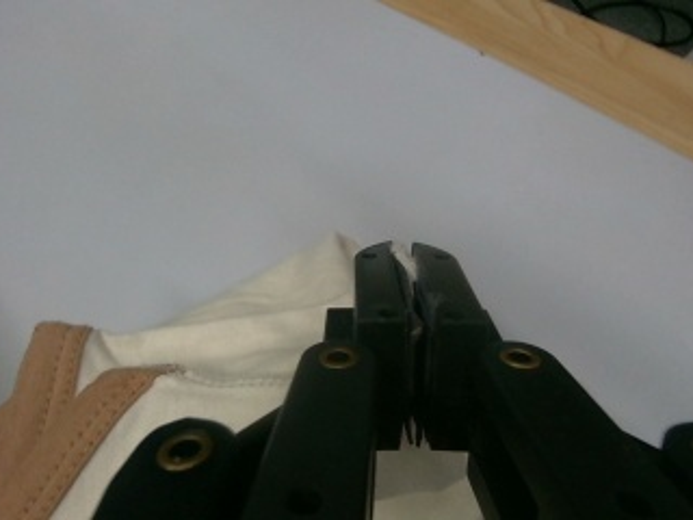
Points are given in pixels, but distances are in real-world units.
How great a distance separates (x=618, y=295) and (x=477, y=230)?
0.057m

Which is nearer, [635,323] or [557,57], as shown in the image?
[635,323]

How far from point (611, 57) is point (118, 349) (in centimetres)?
30.5

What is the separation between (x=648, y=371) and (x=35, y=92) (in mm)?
319

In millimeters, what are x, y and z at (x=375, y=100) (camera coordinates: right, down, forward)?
(15, -80, 237)

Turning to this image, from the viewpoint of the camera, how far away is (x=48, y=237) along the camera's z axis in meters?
0.203

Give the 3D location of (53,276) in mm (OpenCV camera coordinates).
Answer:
(-119, 7, 192)

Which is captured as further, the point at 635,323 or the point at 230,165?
the point at 230,165

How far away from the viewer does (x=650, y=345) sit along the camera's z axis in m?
0.162

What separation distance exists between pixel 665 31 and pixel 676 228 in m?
1.452

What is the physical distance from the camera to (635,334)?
16.4cm

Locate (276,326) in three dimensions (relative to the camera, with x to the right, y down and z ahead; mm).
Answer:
(-24, 23, 163)

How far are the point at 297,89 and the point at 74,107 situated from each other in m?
0.119

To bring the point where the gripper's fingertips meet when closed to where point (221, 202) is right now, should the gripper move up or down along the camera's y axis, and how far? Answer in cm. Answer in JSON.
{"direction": "up", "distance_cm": 3.2}

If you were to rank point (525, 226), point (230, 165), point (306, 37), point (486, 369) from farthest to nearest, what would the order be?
point (306, 37) > point (230, 165) > point (525, 226) > point (486, 369)

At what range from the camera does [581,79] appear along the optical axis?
27.0 centimetres

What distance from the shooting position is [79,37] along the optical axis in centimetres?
28.5

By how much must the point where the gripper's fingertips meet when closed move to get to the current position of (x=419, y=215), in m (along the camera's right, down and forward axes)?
(0.020, -0.025, 0.085)

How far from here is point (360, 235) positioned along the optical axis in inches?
7.62

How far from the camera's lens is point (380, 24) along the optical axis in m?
0.272

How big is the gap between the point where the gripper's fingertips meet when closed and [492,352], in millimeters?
42

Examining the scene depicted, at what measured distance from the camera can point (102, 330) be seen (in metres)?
0.177

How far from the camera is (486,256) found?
0.605 ft

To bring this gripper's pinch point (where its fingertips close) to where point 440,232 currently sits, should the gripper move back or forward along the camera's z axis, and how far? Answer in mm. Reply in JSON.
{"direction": "forward", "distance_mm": 80}

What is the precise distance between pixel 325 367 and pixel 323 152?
0.163 meters

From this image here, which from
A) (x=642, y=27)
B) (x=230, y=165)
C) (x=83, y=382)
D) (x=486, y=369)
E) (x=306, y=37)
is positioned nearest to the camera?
(x=486, y=369)

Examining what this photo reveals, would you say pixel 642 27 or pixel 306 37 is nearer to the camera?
pixel 306 37
